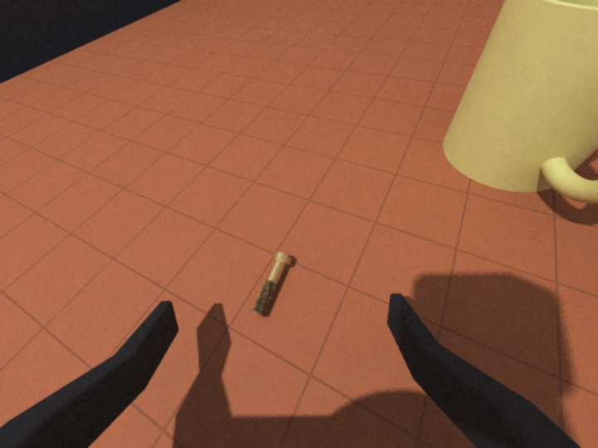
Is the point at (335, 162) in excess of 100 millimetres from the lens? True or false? true
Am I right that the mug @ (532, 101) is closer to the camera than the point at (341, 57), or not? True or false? true
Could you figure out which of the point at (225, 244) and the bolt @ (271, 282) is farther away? the point at (225, 244)
